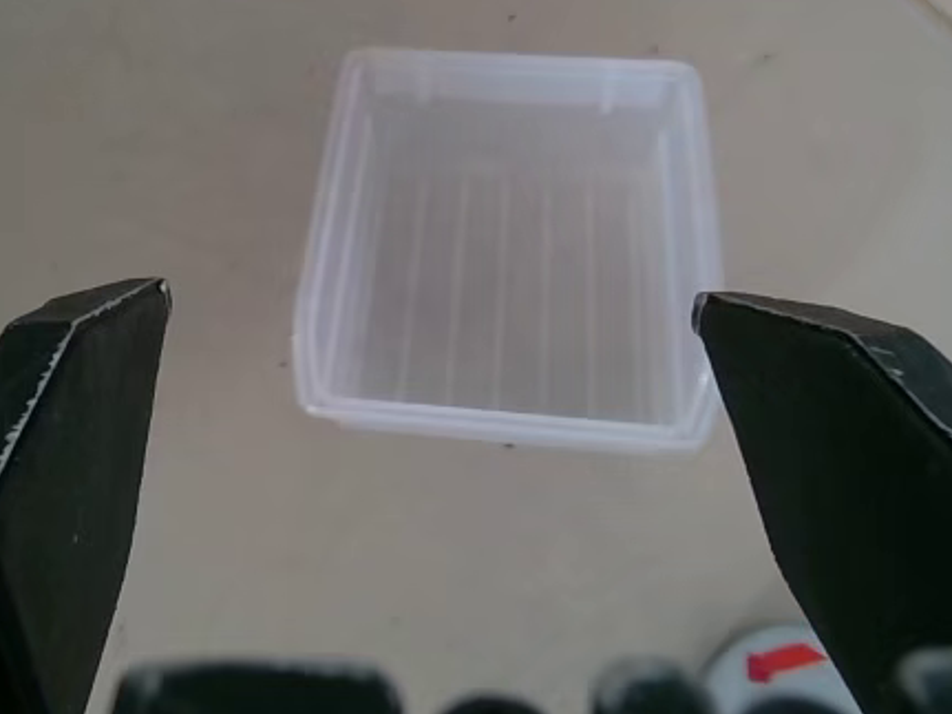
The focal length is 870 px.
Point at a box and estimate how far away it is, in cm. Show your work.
Pixel: (513, 246)
Endpoints: (308, 241), (719, 259)
Span in pixels = √((719 - 308)² + (259 - 241)²) = 411 px
Real span ≈ 12.0 cm
Distance from the camera = focal length × real span / span in pixels = 870 × 12.0 / 411 = 25.4 cm
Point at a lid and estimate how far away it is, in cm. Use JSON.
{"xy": [765, 662], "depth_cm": 20.5}
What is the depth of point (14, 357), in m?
0.07
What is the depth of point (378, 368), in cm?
24.9
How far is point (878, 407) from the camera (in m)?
0.07
